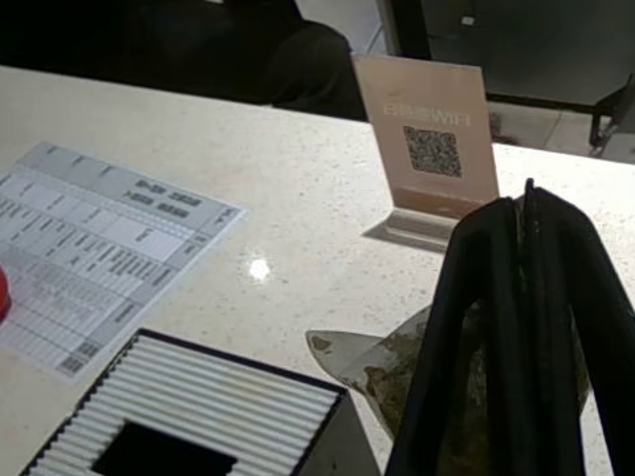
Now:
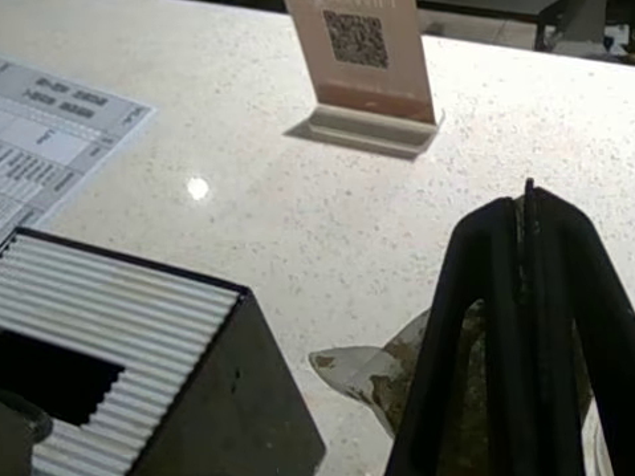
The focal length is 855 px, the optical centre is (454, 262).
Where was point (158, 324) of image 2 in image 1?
[267, 420]
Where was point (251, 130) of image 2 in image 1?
[332, 231]
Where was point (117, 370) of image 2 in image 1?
[231, 461]
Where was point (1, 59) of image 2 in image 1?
[105, 162]
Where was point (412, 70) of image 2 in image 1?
[484, 179]
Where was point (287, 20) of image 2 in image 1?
[366, 129]
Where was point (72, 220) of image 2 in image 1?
[168, 314]
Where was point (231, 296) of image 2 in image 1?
[331, 396]
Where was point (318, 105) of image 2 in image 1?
[395, 208]
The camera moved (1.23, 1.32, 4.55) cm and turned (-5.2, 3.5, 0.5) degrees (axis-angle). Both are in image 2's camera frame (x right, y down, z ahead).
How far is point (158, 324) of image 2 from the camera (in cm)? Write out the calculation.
In image 1: (267, 420)
Lens distortion: small
Without the rotation = (267, 420) rotated by (5.2, -3.5, -0.5) degrees = (215, 344)
Parallax in x = 215 − 158 = 57 px
Pixels from centre = 215 − 454 = -239 px
Depth = (focal length × move right − pixels from centre × move ahead) / parallax = (855 × 1.23 − (-239) × 4.55) / 57 = (1051.65 − (-1087.45)) / 57 = 2139.1 / 57 = 37.5 cm
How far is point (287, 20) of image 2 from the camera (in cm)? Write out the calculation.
In image 1: (366, 129)
Lens distortion: small
Without the rotation = (366, 129) rotated by (5.2, -3.5, -0.5) degrees = (309, 48)
Parallax in y = 48 − 20 = 28 px
Pixels from centre = 48 − 262 = -214 px
Depth = (focal length × move down − pixels from centre × move ahead) / parallax = (855 × 1.32 − (-214) × 4.55) / 28 = (1128.6 − (-973.7)) / 28 = 2102.3 / 28 = 75.1 cm
